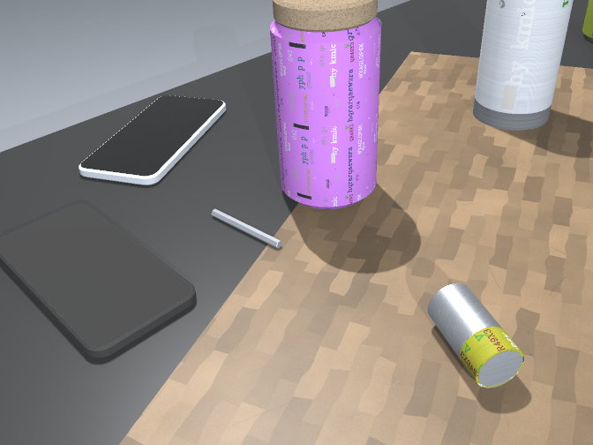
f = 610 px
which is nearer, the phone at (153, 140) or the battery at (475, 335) The battery.
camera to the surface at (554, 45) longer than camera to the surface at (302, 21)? Yes.
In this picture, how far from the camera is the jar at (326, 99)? 37.8 cm.
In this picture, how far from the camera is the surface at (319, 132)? 39.2 cm.
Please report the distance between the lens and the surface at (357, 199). 42.7 cm.
